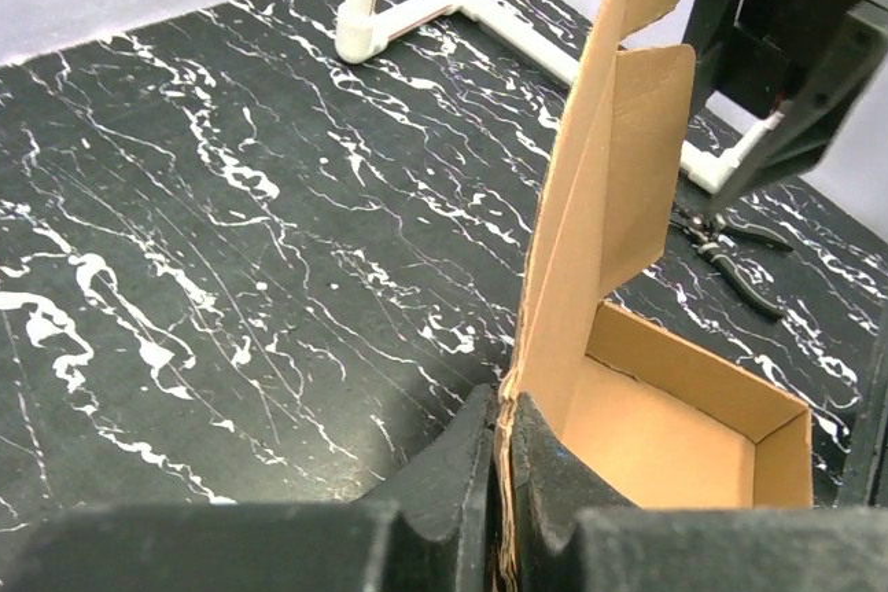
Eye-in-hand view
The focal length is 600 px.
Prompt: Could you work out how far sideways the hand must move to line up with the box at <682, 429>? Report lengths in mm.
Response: right: 135

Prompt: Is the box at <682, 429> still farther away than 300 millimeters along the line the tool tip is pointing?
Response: no

